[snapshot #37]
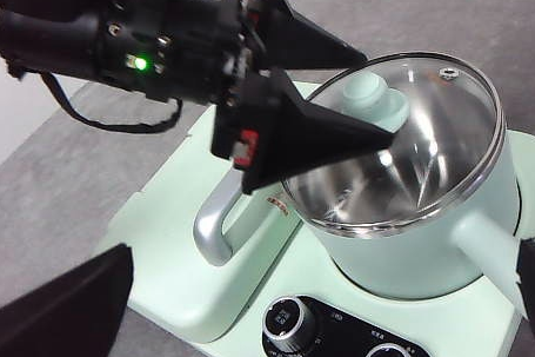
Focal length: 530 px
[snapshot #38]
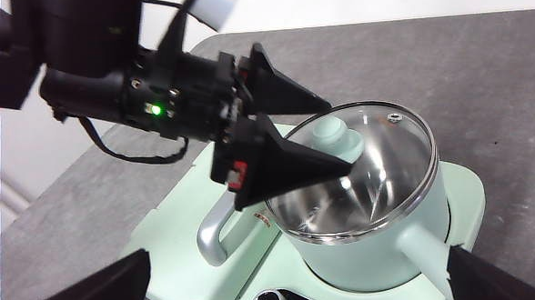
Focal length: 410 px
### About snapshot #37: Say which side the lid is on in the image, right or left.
right

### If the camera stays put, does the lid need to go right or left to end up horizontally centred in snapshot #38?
left

